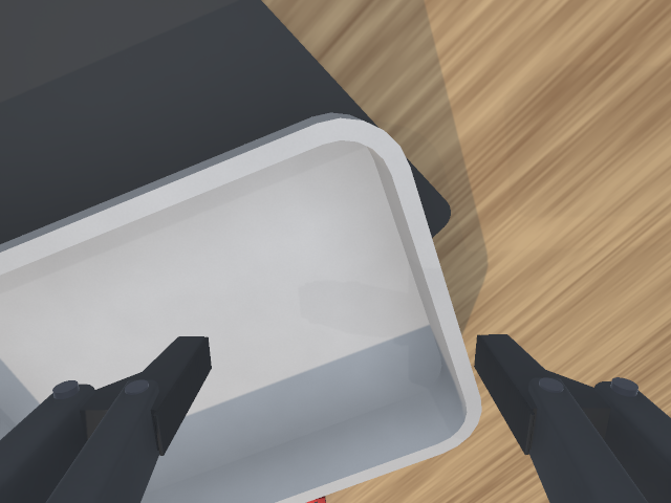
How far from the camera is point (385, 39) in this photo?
15.9cm

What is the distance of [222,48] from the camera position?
0.502 ft

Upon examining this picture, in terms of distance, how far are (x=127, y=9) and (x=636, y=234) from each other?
245 millimetres

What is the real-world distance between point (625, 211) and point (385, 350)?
13.5cm

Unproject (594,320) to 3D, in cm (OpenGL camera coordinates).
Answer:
(14.0, -3.7, -21.9)

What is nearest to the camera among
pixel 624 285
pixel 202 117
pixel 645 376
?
pixel 202 117

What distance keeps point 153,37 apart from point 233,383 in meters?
0.157

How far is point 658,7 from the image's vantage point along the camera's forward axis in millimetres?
164

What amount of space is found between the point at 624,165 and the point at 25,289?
276 mm

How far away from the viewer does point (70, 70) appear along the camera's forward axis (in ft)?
0.495

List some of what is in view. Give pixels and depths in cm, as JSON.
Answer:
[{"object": "tray", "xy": [268, 308], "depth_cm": 19.2}]

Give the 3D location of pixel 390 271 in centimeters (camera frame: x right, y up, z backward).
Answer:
(2.6, -1.0, -19.1)

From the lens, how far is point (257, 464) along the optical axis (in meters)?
0.216

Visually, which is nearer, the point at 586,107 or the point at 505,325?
the point at 586,107

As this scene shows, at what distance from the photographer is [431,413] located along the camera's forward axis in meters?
0.204

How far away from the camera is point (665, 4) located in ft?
0.537

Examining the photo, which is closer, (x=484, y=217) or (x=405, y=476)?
(x=484, y=217)

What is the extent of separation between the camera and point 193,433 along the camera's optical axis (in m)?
0.215
